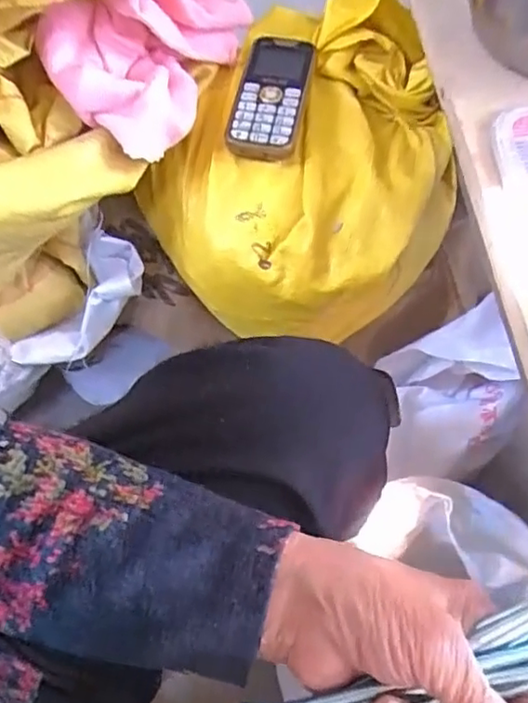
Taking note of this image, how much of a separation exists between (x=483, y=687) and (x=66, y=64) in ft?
1.60

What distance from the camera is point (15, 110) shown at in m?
0.48

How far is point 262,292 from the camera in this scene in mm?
509

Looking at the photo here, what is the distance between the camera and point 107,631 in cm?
30.2

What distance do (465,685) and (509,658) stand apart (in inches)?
1.18

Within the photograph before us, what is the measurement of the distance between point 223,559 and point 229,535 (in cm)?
1.1

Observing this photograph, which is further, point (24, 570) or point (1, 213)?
point (1, 213)

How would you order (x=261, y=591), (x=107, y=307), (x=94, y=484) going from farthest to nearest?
(x=107, y=307)
(x=94, y=484)
(x=261, y=591)

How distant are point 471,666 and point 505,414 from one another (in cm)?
37.9

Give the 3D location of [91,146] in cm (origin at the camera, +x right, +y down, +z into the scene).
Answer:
(-13.2, -15.8, 47.4)

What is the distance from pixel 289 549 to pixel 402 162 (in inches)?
15.09

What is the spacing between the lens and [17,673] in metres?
0.32

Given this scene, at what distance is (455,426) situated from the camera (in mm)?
601

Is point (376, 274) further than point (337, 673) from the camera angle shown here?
Yes

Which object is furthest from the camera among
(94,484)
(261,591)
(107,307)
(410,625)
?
(107,307)

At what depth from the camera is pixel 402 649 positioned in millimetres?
241

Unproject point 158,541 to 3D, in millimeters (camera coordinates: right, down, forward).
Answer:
(-49, 89, 288)

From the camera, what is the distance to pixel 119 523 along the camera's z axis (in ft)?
0.96

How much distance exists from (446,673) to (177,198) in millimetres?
418

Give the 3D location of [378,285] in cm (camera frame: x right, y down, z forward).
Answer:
(9.7, -5.6, 51.5)

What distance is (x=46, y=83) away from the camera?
0.52 m

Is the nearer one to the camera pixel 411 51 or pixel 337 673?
pixel 337 673

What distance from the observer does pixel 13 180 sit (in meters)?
0.45
